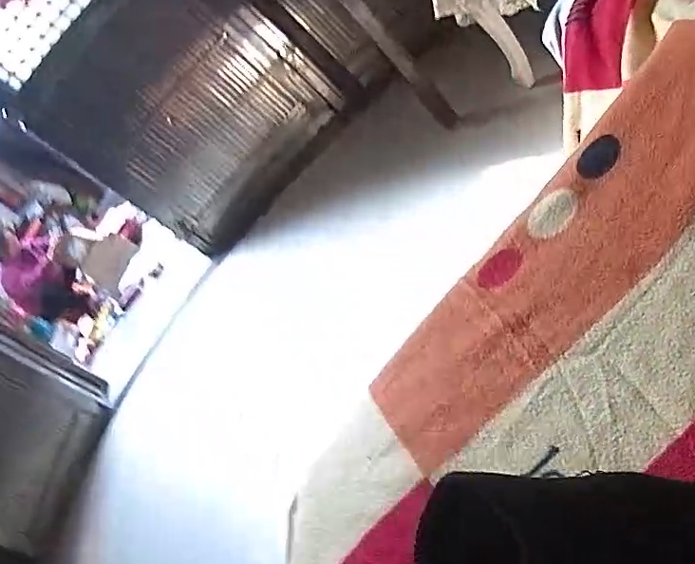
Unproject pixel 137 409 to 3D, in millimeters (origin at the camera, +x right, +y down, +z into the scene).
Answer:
(-873, 460, 2249)

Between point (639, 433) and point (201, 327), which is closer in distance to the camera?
point (639, 433)

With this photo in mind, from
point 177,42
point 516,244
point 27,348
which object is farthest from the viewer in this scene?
point 27,348

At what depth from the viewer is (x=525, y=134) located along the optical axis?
4.640 ft

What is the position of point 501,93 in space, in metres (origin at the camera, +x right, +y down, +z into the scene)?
(0.412, -0.569, 1.621)

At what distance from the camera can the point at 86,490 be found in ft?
7.51

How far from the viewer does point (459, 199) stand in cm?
143.1

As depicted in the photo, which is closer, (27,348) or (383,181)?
(383,181)

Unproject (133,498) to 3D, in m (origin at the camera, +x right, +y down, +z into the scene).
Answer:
(-0.788, 0.696, 1.875)

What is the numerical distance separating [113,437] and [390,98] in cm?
173.2

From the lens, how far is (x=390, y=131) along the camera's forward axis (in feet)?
6.39

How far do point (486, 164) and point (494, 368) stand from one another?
3.966 feet

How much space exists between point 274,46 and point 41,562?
2.52 m

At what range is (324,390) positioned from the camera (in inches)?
54.40

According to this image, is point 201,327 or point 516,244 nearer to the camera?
point 516,244

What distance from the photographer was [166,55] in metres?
2.06

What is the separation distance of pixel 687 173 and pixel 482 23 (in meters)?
1.23

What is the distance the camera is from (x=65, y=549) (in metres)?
2.22

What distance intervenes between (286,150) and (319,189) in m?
0.42

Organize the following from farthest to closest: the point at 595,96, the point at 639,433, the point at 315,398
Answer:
the point at 315,398 > the point at 595,96 > the point at 639,433

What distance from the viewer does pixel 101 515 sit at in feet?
6.73

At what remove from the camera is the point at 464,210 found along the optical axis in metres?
1.39

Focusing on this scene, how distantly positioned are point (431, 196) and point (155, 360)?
4.622 feet
